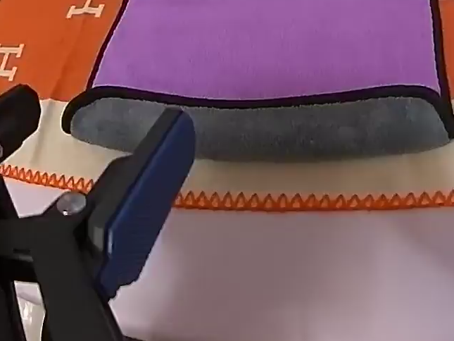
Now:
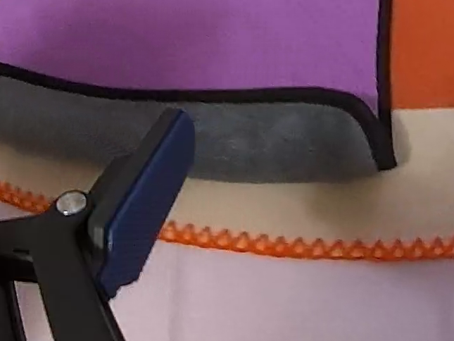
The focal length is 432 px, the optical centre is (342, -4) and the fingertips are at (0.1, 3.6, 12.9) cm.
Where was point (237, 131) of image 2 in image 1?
[345, 122]
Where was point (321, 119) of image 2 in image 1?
[405, 107]
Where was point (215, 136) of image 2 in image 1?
[329, 127]
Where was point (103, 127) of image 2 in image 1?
[238, 130]
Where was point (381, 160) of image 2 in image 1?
[451, 131]
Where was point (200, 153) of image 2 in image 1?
[319, 142]
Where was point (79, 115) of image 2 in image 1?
[214, 125]
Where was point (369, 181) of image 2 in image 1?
[442, 149]
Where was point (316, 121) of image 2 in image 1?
[402, 108]
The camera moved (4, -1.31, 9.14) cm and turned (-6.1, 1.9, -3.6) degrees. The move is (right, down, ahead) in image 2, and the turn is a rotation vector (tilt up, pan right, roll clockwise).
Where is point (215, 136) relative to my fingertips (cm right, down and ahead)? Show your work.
Same point in image 1: (329, 127)
Lens distortion: too large to triangulate
Depth by eye ≈ 20.0 cm
Right of the camera ≈ -6.4 cm
Down from the camera ≈ 7.0 cm
Offset = (right, down, depth) − fingertips = (-6.4, 7.0, 20.0) − (0.1, 3.6, 12.9) = (-6.5, 3.4, 7.1) cm
Would the fingertips close on that exact spot? no
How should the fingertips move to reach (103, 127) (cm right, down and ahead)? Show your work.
Same point in image 1: (238, 130)
Lens distortion: too large to triangulate
Depth by eye ≈ 19.8 cm
Right of the camera ≈ -12.9 cm
Down from the camera ≈ 7.0 cm
Offset = (right, down, depth) − fingertips = (-12.9, 7.0, 19.8) − (0.1, 3.6, 12.9) = (-13.0, 3.4, 6.9) cm
Would the fingertips close on that exact spot? no
